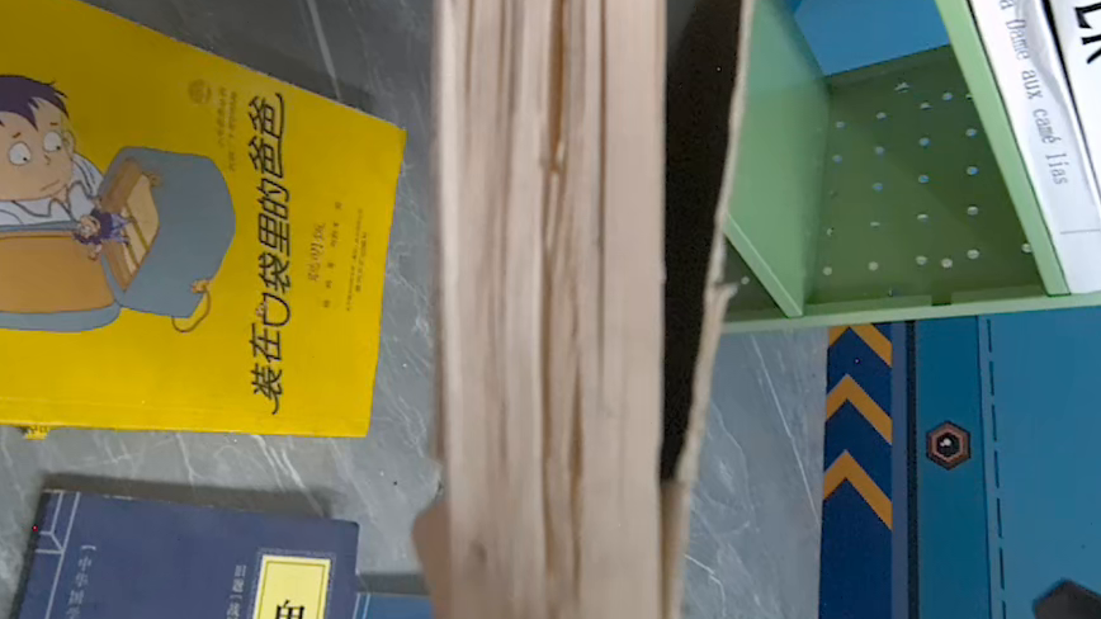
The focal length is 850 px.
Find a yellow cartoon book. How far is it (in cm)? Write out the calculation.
Pixel: (110, 216)
Edges: (78, 426), (132, 23)
Apparent size = √((132 - 78)² + (426 - 23)²) = 407 px
True size ≈ 14.3 cm
Distance = focal length · true size / apparent size = 850 · 14.3 / 407 = 29.9 cm
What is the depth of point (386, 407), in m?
0.432
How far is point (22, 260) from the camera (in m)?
0.297
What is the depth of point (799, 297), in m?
0.552
